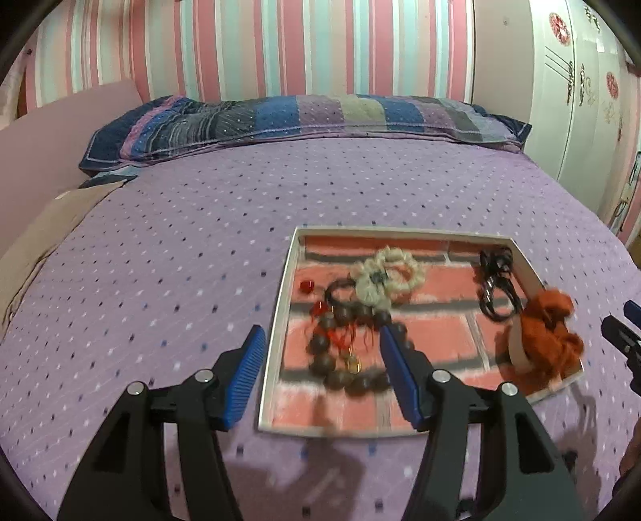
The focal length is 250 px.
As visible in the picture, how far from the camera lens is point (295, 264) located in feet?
0.966

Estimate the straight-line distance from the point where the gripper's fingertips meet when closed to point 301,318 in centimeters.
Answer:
11.8

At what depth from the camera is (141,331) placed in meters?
0.227

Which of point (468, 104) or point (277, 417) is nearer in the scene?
point (277, 417)

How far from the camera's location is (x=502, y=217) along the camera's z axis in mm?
392

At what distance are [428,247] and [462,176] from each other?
0.377 m

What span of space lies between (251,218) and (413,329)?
30.1 cm

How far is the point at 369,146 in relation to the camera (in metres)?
0.708

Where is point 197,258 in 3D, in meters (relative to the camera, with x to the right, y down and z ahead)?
(-0.178, -0.006, 0.324)

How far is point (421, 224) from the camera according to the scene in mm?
368

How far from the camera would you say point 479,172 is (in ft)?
1.871

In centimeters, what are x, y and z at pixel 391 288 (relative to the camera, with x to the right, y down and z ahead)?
(7.1, 2.6, 24.3)

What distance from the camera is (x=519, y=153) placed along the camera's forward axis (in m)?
0.831

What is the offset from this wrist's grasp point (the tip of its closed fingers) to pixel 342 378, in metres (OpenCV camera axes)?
(0.017, 0.057, 0.050)

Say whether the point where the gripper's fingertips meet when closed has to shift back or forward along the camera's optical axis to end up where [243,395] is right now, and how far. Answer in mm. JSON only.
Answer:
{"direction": "back", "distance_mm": 52}

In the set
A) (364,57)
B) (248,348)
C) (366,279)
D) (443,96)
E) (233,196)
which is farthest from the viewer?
(443,96)

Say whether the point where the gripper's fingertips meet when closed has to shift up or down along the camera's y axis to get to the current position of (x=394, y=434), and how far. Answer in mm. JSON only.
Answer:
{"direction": "down", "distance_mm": 81}

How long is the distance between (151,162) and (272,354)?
39.81 inches

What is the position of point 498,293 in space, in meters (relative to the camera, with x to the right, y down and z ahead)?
(0.228, 0.039, 0.258)

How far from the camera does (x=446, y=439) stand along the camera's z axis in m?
0.045

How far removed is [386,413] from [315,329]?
0.100 m

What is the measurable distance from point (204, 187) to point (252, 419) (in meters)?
0.522

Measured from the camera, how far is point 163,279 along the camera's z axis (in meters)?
0.293

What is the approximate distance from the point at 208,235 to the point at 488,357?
41.6cm

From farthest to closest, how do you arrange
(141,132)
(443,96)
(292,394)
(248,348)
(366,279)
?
(443,96) → (141,132) → (366,279) → (292,394) → (248,348)

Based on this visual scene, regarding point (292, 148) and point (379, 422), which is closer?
point (379, 422)

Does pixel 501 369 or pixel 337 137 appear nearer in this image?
pixel 501 369
